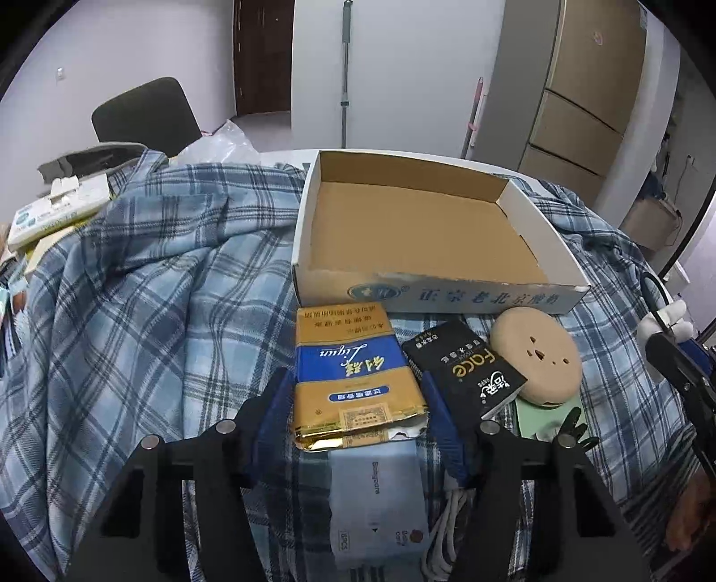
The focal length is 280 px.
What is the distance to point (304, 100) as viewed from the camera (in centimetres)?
102.6

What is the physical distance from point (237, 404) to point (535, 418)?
0.588ft

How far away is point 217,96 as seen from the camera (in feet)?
7.567

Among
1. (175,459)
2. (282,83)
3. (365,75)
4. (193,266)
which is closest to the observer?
(175,459)

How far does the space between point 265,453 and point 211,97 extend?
3.622 m

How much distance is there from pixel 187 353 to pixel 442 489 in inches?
6.93

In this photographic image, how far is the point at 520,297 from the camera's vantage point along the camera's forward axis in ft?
0.580

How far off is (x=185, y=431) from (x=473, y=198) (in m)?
0.370

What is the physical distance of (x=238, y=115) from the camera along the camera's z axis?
302.7cm

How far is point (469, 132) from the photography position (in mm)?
894

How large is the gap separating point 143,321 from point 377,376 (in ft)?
0.513

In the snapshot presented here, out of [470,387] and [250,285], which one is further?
[250,285]

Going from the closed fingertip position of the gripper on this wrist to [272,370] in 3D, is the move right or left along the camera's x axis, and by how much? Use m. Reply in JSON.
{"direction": "left", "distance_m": 0.049}

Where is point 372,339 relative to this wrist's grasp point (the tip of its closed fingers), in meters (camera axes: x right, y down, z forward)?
(0.008, -0.016, 0.010)

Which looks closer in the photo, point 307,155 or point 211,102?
point 307,155

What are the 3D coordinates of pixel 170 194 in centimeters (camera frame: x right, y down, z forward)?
(-16.1, -9.3, 18.3)

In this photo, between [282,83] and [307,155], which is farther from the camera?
[282,83]

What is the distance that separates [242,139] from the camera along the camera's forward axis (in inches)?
12.51

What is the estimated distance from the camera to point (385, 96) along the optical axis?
1029 mm

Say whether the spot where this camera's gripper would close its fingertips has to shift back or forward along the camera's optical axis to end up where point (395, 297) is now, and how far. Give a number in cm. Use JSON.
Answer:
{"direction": "forward", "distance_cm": 4.0}

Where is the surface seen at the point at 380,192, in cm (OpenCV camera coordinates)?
(2.5, -12.2, 28.6)

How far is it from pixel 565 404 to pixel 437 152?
1.441 m

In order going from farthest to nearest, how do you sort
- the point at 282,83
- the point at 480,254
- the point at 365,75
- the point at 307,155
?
the point at 282,83
the point at 365,75
the point at 307,155
the point at 480,254

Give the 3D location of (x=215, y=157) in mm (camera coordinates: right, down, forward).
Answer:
(-163, -165, 252)

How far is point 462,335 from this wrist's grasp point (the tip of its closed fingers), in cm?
6.9

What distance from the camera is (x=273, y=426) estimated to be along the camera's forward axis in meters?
0.083

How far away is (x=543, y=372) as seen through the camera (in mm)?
141
